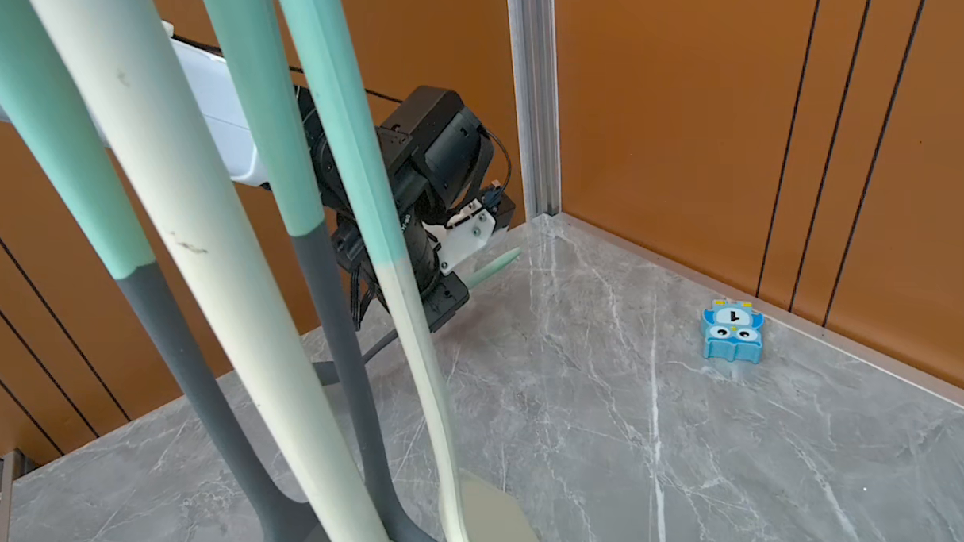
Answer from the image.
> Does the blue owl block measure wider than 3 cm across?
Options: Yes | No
Yes
